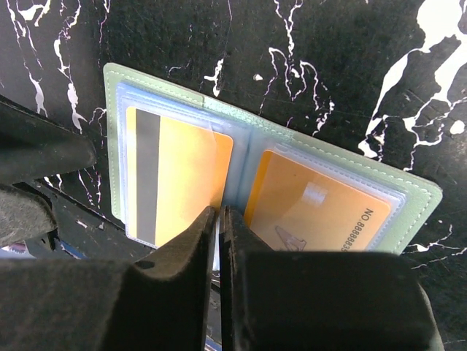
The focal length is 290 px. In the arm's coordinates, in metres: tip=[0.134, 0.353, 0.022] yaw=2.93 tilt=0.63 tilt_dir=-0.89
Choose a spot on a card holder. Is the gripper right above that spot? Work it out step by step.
Card holder: at (309, 194)
Going straight down, the gripper lands at: (218, 210)
Gap right in the image ~ 0.043 m
Gap up in the image ~ 0.023 m
Image right, in the arm's axes = (cos(yaw), sin(yaw)) = (cos(2.93), sin(2.93)) = (-0.978, 0.210)
Image up, in the arm's axes = (-sin(yaw), cos(yaw)) = (-0.210, -0.978)
Move = gap right * image right + gap up * image up = 0.043 * (-0.978, 0.210) + 0.023 * (-0.210, -0.978) = (-0.047, -0.013) m
Goal = tip + move = (0.134, 0.353) + (-0.047, -0.013) = (0.087, 0.340) m
Length of the move = sqrt((-0.047)**2 + (-0.013)**2) = 0.049 m
Lined up (within 0.02 m)? 0.049 >= 0.02, so no
